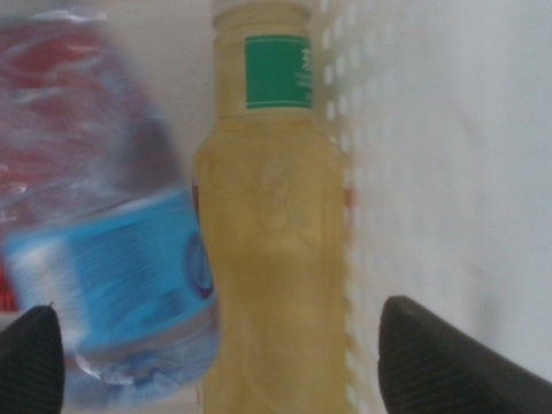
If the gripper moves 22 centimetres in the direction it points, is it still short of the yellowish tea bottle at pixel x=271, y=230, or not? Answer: nope
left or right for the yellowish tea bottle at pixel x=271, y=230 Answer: right
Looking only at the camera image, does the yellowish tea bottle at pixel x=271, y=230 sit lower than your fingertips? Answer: nope
